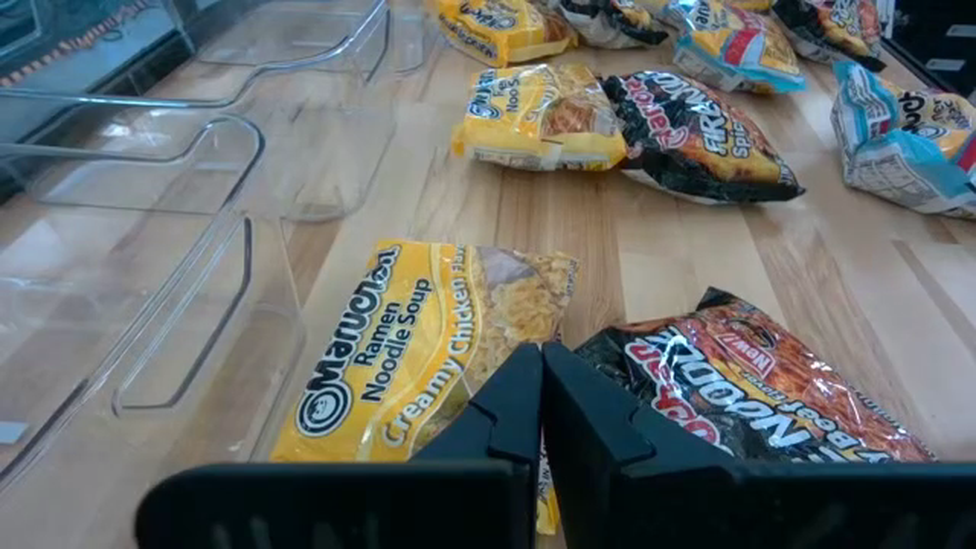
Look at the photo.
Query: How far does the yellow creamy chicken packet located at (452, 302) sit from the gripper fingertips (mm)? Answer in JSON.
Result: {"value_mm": 123}
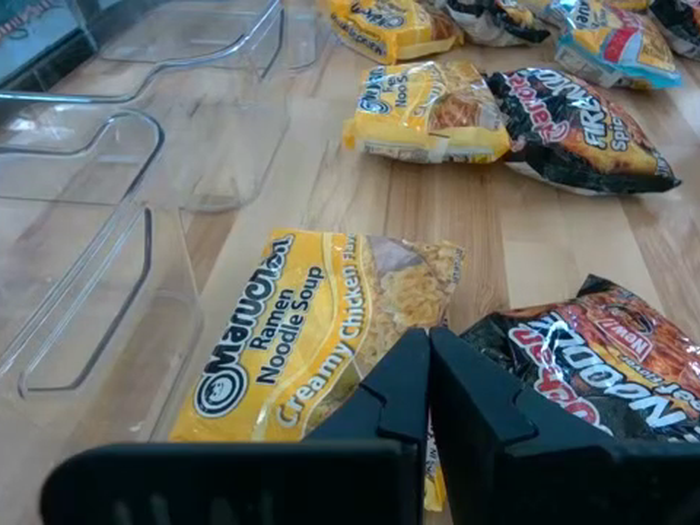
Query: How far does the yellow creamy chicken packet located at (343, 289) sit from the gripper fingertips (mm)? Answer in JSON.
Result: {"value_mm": 123}
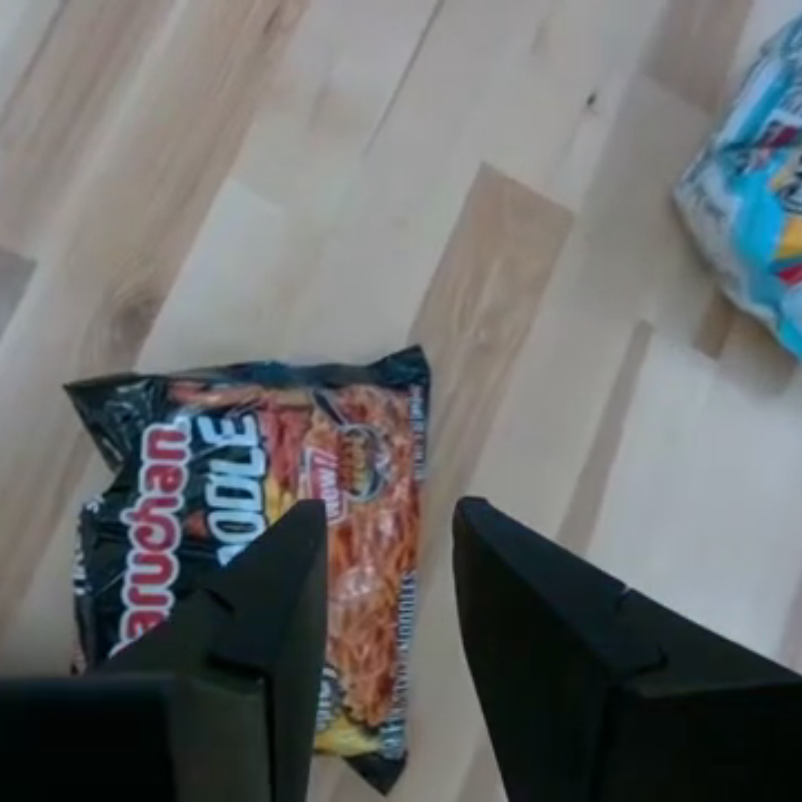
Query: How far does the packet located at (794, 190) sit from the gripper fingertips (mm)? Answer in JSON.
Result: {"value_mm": 256}
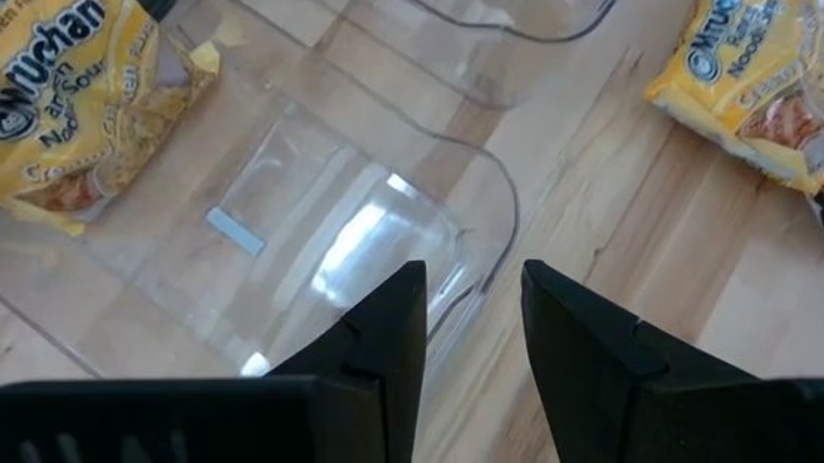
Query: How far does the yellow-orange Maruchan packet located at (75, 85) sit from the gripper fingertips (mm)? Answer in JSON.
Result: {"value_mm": 224}
